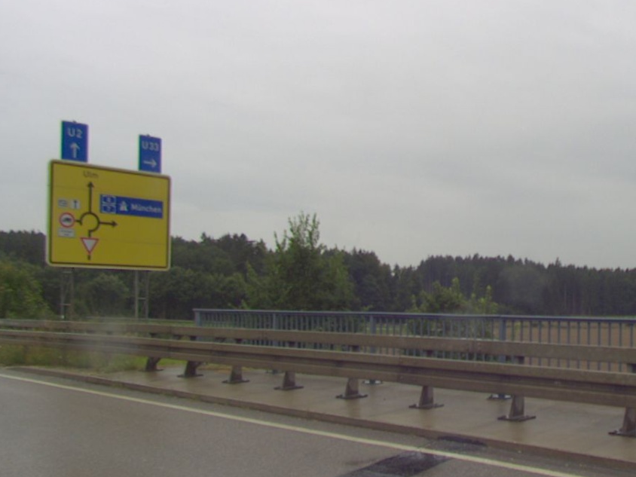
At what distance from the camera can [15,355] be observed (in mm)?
17753

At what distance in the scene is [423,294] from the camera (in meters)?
17.6

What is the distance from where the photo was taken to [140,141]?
66.8 ft

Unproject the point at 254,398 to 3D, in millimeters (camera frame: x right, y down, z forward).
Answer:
(-828, 2097, 10339)

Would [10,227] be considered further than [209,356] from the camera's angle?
Yes

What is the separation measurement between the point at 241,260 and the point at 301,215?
17.0 feet

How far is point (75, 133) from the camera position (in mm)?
19358

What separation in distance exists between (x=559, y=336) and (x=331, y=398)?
313 centimetres

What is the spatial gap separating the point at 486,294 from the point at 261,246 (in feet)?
32.9

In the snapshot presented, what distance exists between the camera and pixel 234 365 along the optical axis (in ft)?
36.9

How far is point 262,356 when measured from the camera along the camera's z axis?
1082cm

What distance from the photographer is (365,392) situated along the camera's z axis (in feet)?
33.2

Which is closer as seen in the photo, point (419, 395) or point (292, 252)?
point (419, 395)

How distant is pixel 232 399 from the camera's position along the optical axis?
1040 cm

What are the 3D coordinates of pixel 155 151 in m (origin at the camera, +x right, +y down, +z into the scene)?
(-4.03, -2.13, 20.55)

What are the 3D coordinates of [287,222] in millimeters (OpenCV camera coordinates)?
(-879, -463, 24585)

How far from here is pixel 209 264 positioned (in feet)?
66.2

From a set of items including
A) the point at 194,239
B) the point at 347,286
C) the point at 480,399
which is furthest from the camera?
the point at 347,286

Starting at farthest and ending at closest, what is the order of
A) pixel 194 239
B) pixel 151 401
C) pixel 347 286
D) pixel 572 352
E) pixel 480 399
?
pixel 347 286 → pixel 194 239 → pixel 151 401 → pixel 480 399 → pixel 572 352

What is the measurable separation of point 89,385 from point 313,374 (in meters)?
5.24

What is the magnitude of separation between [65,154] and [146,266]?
320 cm

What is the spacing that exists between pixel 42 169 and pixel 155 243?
3.08m

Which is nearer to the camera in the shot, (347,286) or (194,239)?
(194,239)
